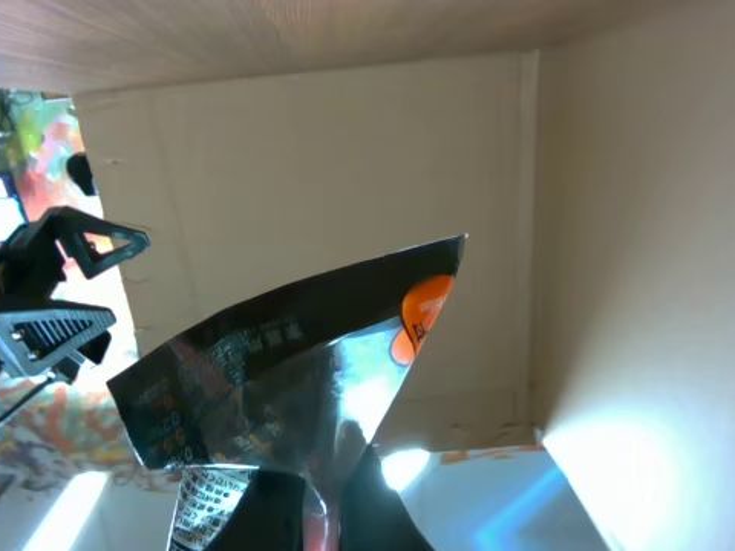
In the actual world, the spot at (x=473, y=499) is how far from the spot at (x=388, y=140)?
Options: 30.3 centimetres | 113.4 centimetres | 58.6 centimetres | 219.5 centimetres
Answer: 219.5 centimetres
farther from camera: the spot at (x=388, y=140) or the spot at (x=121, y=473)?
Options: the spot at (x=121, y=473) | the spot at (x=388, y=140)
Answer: the spot at (x=121, y=473)
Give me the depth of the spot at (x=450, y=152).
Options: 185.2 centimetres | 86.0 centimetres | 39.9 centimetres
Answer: 86.0 centimetres
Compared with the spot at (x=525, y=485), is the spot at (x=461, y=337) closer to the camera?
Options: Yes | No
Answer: Yes
